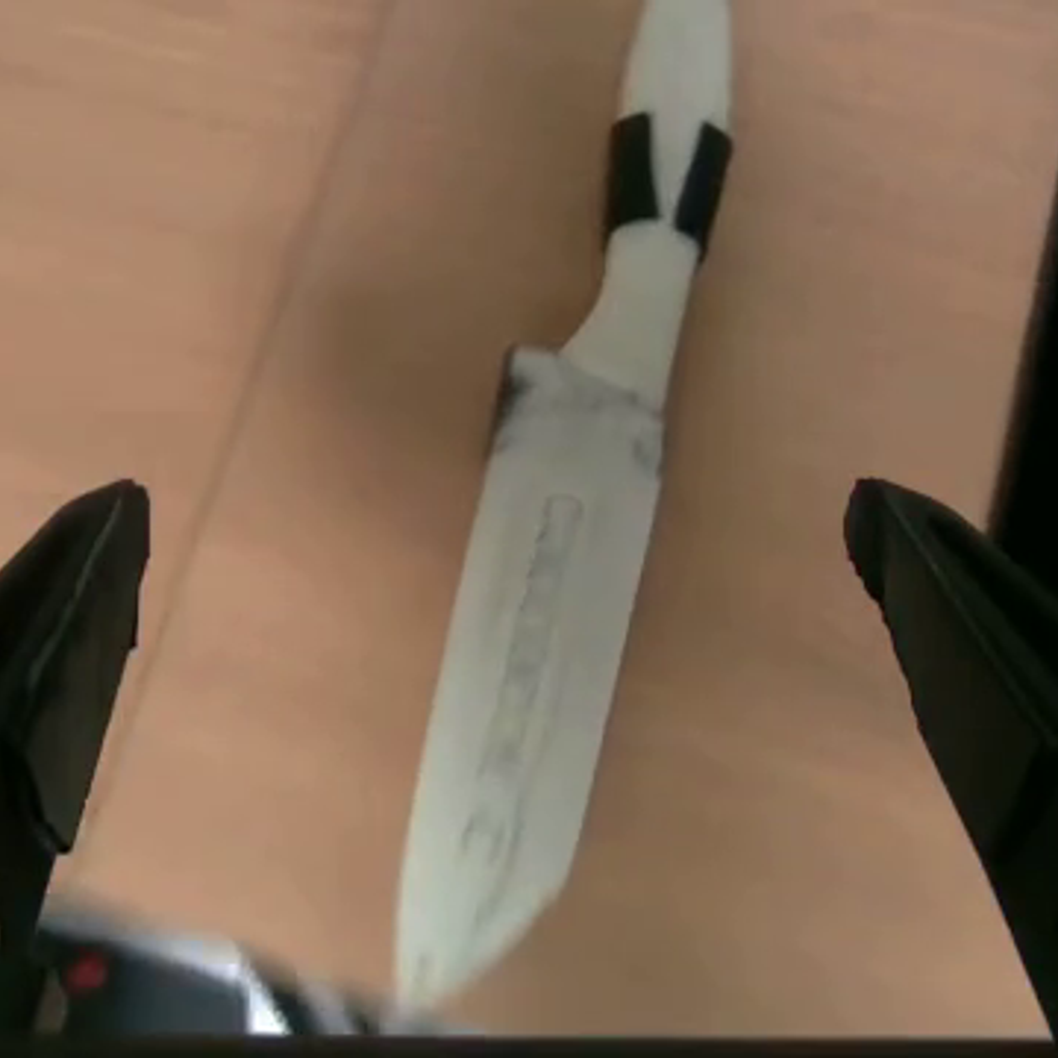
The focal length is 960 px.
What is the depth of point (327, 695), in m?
0.23
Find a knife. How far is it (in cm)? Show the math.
Location: (571, 559)
Edge pixels: (484, 489), (650, 526)
Apparent size = √((650 - 484)² + (526 - 489)²) = 170 px
True size ≈ 4.1 cm
Depth = focal length × true size / apparent size = 960 × 4.1 / 170 = 23.2 cm
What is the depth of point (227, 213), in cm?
26.4
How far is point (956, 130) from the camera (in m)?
0.27
